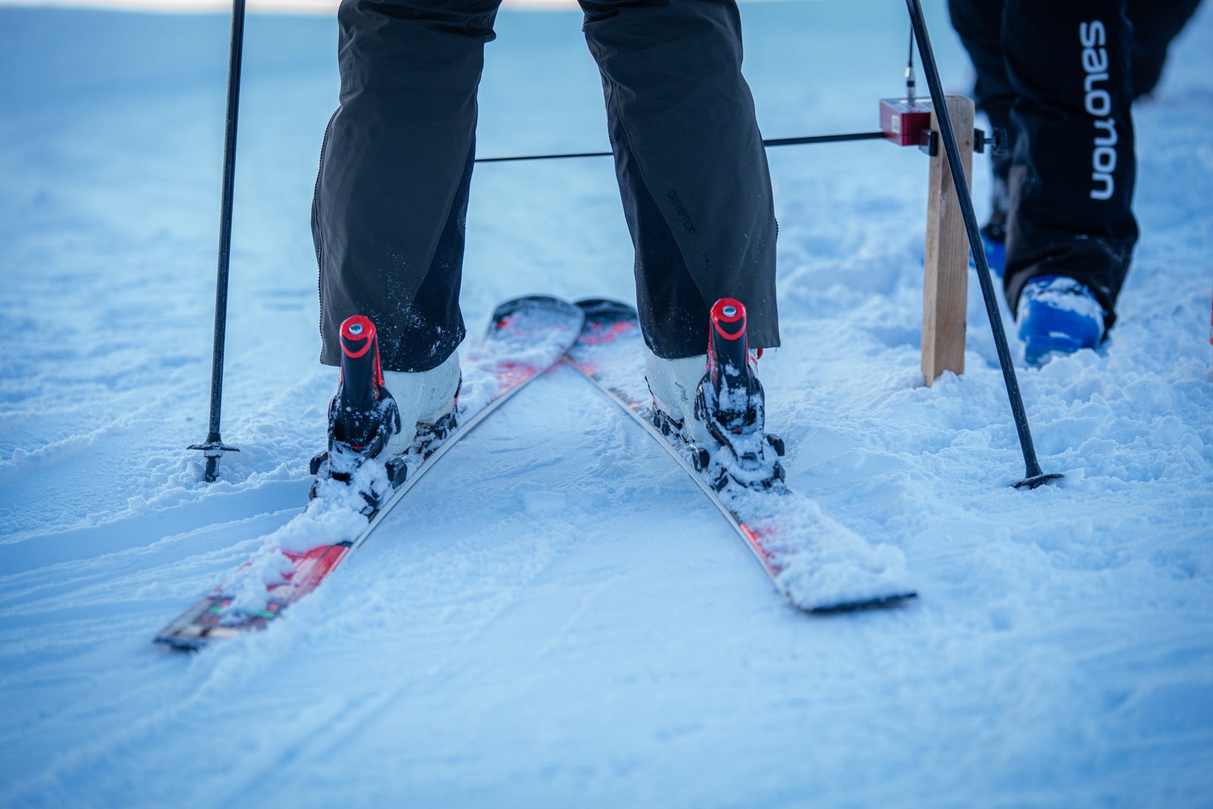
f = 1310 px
The ski binding heel piece @ <359, 417> is approximately 0.08m in width.
Taking its longest dimension, the ski binding heel piece @ <359, 417> measures about 0.23m.
Comparing how far the metal rod @ <767, 143> and the ski @ <359, 514> are from the camera, the farther is the metal rod.
Relative to the camera, the white ski boot @ <424, 403> sits at a depth of 1.74m.
Side to side, the width of the ski @ <359, 514> is about 0.10m.
The breadth of the white ski boot @ <424, 403> is about 0.11m.
